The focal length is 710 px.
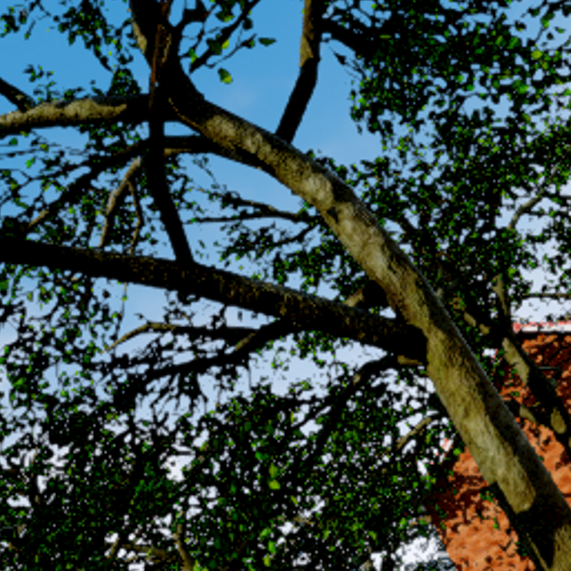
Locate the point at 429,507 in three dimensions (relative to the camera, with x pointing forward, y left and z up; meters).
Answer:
(21.14, -4.42, -6.55)

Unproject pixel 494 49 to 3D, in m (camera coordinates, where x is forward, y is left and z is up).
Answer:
(8.32, -2.58, 2.88)

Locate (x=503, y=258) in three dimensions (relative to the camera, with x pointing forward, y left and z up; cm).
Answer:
(1354, -433, 54)

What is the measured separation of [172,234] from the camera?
5.95 meters

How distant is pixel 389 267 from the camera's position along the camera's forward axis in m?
6.47

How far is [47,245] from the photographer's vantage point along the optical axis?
5775mm

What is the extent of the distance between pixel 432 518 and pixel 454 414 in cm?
1650

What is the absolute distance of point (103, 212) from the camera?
1310 cm

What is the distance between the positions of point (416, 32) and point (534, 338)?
1524cm

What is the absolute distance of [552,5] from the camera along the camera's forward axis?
341 inches

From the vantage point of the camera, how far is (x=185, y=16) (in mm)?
4734

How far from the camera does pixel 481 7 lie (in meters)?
8.63

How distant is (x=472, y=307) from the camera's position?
49.0ft

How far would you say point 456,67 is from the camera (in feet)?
26.9

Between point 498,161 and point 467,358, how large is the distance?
6964 mm
